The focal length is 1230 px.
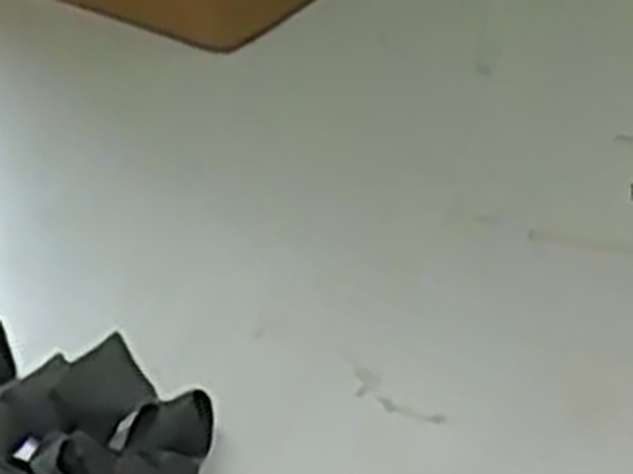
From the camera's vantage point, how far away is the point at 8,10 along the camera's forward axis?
2.995ft

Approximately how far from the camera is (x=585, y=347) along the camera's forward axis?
2.035 feet

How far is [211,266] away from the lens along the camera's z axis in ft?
2.383

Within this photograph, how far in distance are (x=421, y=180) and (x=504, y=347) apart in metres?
0.163

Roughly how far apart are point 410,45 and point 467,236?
216 millimetres

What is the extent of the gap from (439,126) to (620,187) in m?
0.131

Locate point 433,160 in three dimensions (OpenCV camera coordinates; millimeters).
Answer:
(73, -47, 767)

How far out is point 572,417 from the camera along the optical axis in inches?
22.53

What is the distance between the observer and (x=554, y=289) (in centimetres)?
66.1

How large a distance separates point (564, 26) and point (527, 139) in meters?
0.146

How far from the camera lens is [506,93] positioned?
83.0 cm

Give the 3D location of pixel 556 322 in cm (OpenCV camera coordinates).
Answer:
(12.7, 4.5, 64.4)

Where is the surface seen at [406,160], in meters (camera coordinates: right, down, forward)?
(0.057, -0.048, 0.782)

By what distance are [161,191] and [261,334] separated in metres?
0.173

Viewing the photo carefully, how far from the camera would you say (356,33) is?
34.57 inches

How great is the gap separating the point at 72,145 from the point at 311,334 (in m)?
0.244

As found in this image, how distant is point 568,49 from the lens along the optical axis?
0.863 m

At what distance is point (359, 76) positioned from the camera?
85.5 cm
